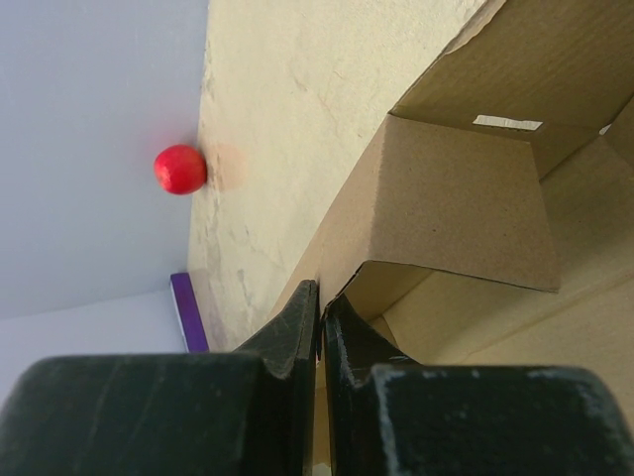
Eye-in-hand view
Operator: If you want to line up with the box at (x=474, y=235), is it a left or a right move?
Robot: Right.
